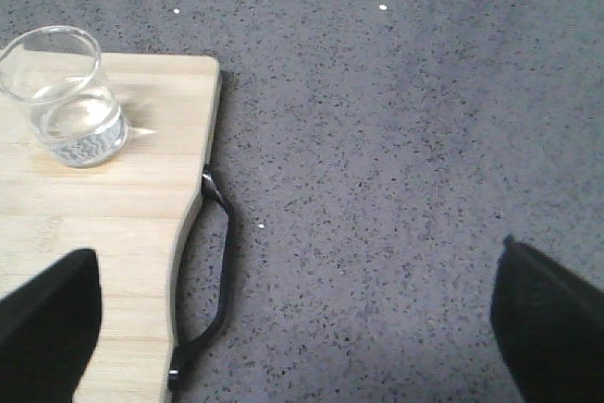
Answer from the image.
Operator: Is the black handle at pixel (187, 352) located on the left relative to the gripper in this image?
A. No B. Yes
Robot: B. Yes
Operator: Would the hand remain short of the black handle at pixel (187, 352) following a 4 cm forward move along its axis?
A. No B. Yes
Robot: B. Yes
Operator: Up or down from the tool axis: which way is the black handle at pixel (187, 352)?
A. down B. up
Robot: A. down
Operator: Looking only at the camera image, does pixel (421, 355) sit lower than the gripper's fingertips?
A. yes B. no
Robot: A. yes
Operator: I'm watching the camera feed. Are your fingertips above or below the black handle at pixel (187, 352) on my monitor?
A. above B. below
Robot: A. above
